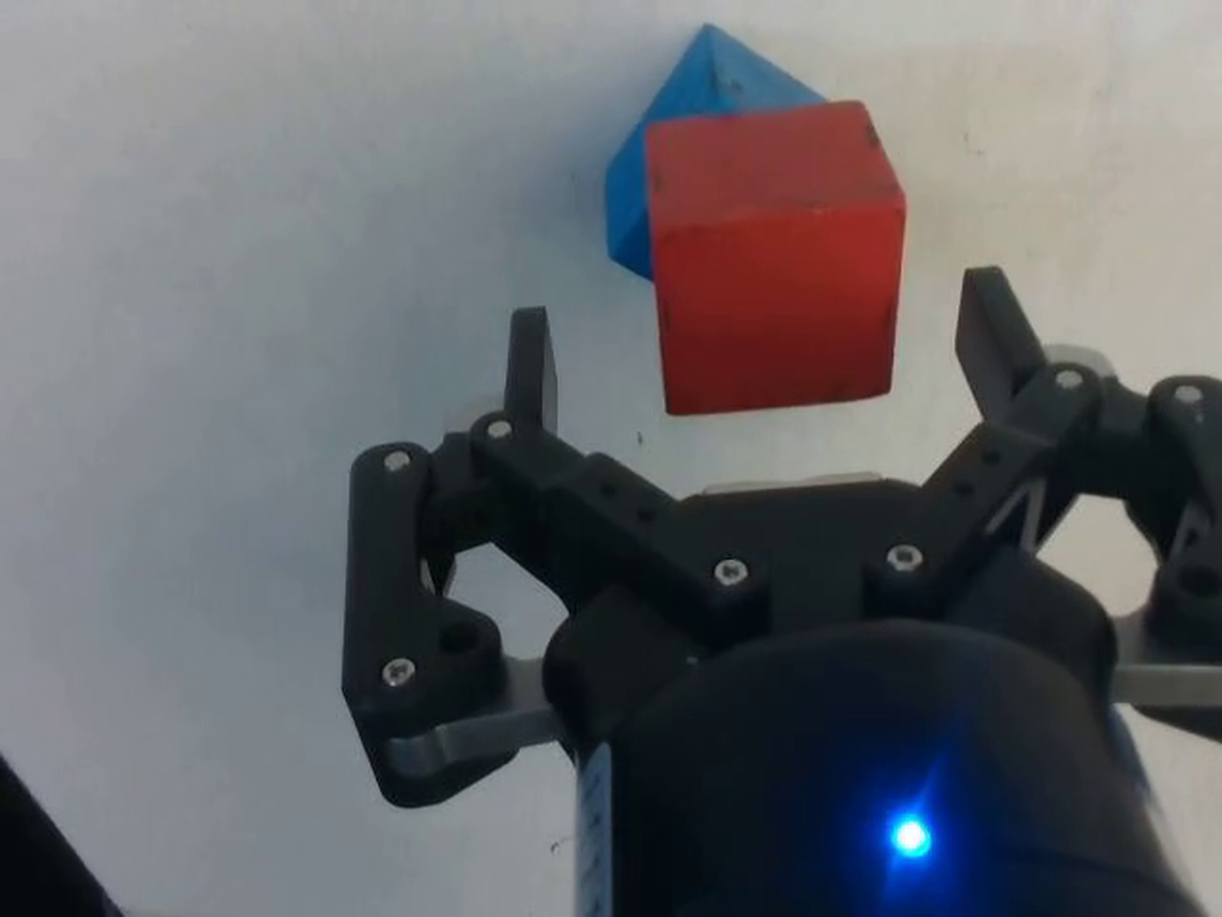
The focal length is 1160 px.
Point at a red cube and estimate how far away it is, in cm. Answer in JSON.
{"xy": [772, 256], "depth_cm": 22.4}
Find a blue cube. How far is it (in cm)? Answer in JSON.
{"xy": [673, 96], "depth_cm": 29.5}
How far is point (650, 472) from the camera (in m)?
0.398
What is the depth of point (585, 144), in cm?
32.0
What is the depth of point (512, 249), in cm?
34.1
